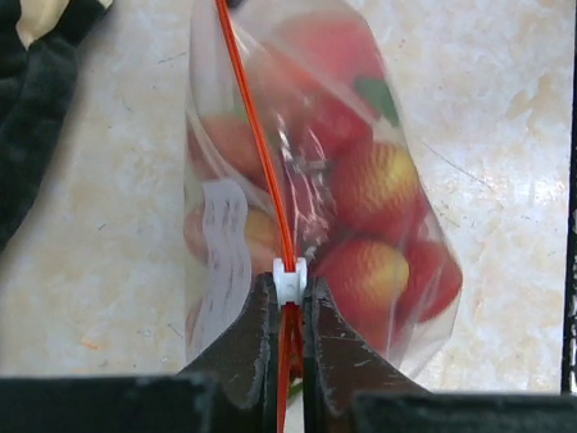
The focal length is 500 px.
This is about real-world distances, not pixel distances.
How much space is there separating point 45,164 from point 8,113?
1.66 inches

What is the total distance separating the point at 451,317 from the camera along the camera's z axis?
365 mm

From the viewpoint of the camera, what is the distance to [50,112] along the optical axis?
1.207ft

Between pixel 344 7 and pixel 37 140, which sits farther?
pixel 344 7

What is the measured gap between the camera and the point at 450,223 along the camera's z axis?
15.12 inches

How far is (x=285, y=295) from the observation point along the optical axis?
13.1 cm

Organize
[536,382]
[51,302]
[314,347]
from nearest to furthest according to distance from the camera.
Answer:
[314,347] < [536,382] < [51,302]

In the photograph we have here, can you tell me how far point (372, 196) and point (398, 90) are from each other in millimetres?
245

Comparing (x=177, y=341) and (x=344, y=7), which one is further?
(x=344, y=7)

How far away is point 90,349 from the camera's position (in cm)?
37.9

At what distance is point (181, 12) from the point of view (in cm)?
43.3

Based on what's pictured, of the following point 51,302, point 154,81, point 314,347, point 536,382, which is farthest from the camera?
point 154,81

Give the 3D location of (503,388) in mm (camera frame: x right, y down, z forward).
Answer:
(15, 12, 33)

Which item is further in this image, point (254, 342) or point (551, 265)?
point (551, 265)

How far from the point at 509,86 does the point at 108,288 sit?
357mm

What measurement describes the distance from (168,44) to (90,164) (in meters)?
0.121

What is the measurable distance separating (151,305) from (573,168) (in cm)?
34.4

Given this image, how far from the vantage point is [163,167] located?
405 millimetres

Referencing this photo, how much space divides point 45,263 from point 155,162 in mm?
118

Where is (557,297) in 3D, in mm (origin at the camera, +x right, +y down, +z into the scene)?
(200, 61, 368)

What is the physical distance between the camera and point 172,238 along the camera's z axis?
393 mm

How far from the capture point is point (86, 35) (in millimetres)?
433

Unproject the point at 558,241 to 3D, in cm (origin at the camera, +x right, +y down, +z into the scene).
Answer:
(20.5, 1.9, 37.7)
